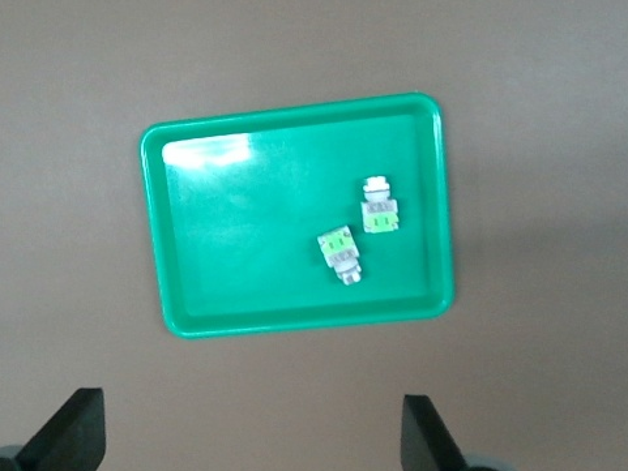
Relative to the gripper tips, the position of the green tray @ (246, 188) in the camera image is higher.
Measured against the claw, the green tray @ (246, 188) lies left.
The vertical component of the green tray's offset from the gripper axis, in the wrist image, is 76mm up.
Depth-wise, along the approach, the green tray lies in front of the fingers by 436mm.
